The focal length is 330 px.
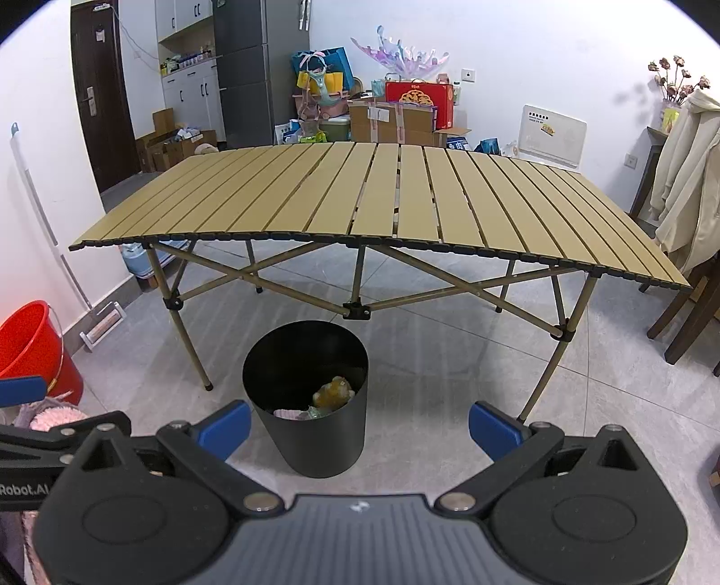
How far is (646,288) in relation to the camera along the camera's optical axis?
3.741 feet

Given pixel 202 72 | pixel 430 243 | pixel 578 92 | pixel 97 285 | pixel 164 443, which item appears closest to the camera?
pixel 164 443

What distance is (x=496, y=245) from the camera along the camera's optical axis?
0.404 meters

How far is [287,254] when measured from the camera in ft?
1.726

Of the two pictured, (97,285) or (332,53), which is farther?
(332,53)

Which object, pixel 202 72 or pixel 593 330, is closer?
pixel 593 330

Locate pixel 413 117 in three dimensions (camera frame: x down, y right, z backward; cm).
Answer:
(-110.2, 26.8, -151.5)

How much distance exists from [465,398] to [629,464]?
0.793 metres

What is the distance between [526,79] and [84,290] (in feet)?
8.418

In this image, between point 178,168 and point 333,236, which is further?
point 178,168

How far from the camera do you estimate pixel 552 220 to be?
1.563 feet

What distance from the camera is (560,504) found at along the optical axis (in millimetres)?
49

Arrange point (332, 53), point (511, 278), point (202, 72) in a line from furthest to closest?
point (202, 72), point (332, 53), point (511, 278)

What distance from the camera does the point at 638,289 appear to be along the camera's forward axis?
1.165 metres

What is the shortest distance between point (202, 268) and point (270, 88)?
1.506m

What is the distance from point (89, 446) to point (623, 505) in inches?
5.00

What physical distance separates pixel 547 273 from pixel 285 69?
238.7 cm

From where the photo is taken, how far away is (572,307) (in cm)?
106.9

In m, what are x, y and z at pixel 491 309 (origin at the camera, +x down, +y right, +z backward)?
(-0.053, 0.429, -1.059)

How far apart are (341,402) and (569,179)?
2.581 feet

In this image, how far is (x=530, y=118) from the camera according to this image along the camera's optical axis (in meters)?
1.645

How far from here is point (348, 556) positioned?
0.043m

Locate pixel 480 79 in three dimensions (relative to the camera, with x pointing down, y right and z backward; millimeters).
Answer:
(-1597, 767, -1641)
